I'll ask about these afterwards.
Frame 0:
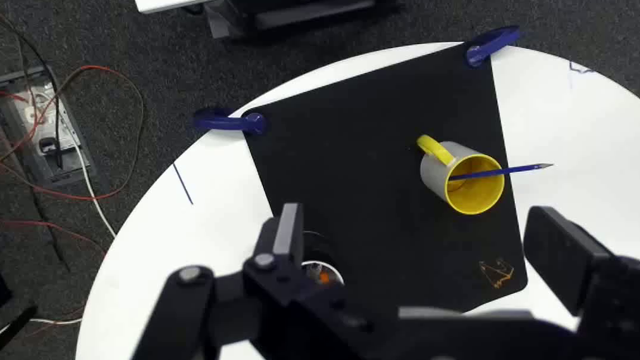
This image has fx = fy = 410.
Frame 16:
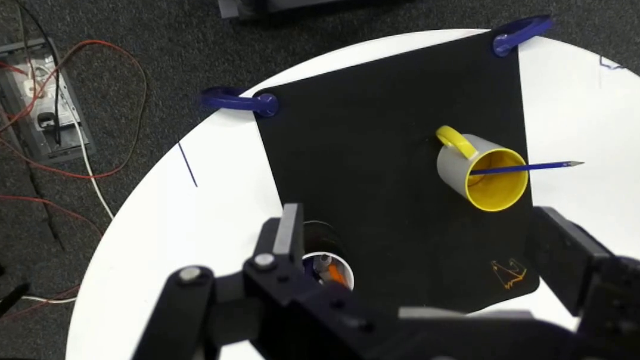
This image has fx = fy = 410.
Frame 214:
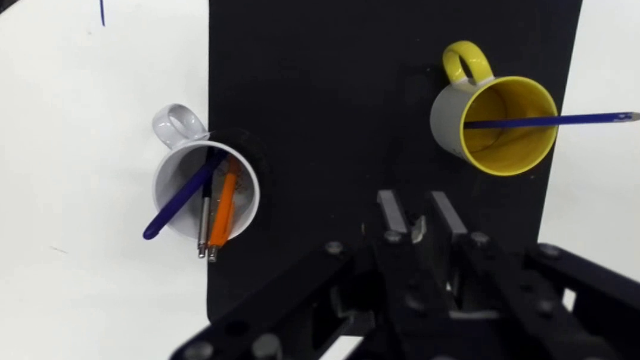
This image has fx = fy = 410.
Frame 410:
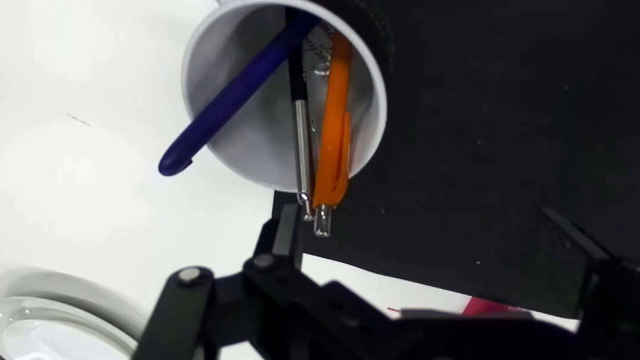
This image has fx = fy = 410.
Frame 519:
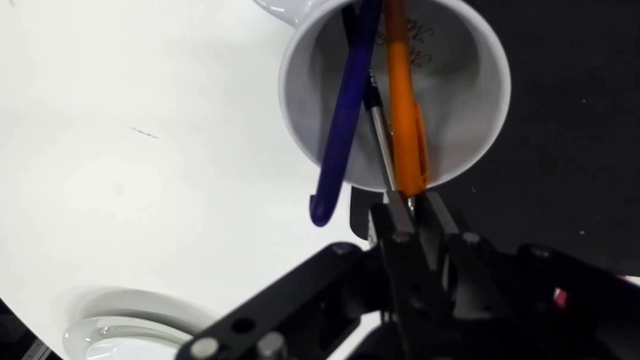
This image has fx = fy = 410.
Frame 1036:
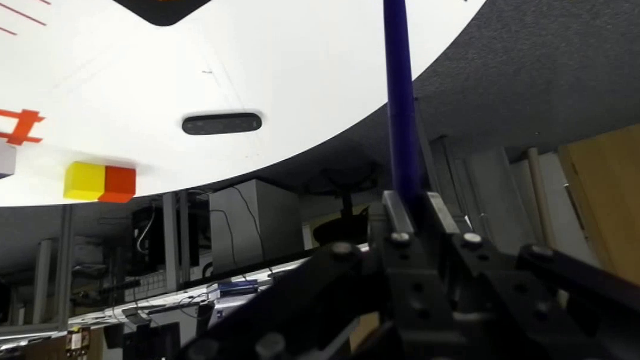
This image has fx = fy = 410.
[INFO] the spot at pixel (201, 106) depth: 58.1 cm
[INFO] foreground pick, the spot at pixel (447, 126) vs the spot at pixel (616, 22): The spot at pixel (616, 22)
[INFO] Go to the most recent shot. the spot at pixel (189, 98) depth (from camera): 55.7 cm
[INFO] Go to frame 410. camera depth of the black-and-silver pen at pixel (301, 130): 19.9 cm
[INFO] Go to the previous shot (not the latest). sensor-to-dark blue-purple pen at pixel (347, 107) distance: 17.1 cm
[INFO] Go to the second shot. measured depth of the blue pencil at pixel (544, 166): 47.4 cm
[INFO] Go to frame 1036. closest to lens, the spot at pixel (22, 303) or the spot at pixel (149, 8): The spot at pixel (149, 8)
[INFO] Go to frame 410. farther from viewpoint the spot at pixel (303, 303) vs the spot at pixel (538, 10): The spot at pixel (538, 10)
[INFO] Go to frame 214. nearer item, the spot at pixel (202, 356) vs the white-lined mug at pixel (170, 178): The spot at pixel (202, 356)
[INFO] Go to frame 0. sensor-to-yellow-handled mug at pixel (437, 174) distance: 55.4 cm
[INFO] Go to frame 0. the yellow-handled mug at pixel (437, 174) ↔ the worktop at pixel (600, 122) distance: 30.5 cm
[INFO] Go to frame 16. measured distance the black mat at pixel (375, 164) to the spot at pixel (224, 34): 81.4 cm
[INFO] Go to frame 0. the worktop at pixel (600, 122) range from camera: 62.9 cm
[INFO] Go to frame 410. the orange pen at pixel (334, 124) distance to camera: 18.5 cm
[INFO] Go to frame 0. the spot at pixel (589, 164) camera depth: 64.7 cm
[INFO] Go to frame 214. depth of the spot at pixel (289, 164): 43.7 cm
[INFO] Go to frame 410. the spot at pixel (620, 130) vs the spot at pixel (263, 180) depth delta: 4.1 cm
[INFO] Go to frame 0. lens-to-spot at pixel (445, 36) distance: 129.3 cm
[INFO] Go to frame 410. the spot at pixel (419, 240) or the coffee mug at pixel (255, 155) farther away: The spot at pixel (419, 240)
